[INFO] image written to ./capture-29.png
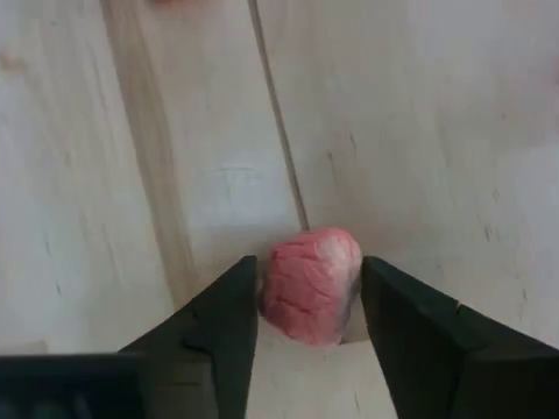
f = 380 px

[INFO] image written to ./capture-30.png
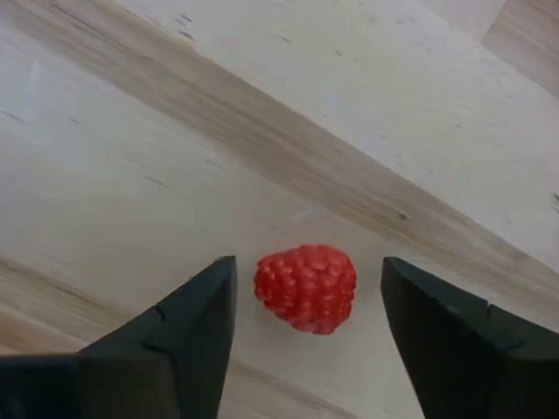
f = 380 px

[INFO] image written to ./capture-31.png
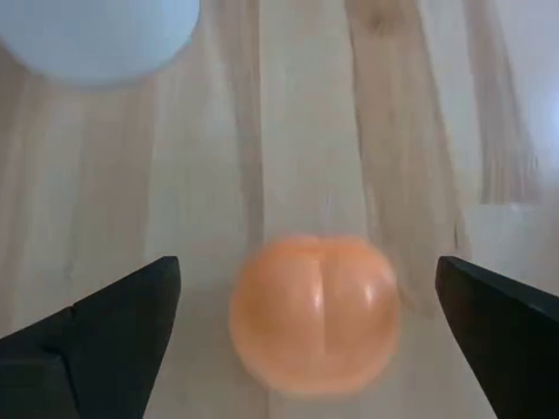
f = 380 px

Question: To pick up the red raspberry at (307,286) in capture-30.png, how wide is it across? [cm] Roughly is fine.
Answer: 3 cm

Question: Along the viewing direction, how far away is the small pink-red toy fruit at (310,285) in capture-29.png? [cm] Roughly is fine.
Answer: 10 cm

